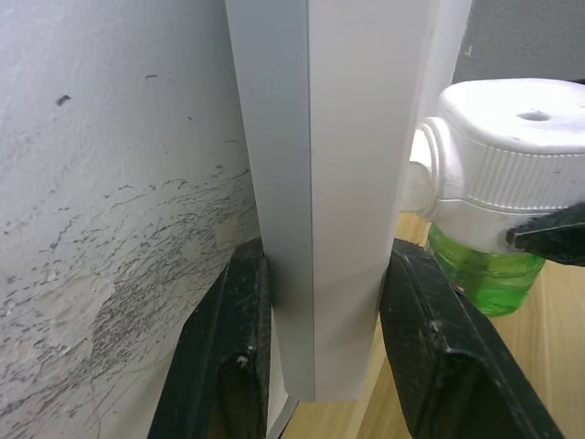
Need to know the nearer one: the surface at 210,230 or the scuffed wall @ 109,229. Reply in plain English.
Closer: the scuffed wall @ 109,229
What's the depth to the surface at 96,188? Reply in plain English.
I'd estimate 70 mm.
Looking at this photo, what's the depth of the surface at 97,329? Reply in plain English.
Its depth is about 82 mm.
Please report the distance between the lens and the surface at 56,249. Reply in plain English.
Somewhere near 68 mm.
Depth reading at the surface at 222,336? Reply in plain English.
Approximately 63 mm.
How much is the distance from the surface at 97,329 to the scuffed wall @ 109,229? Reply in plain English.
Somewhere around 25 mm.
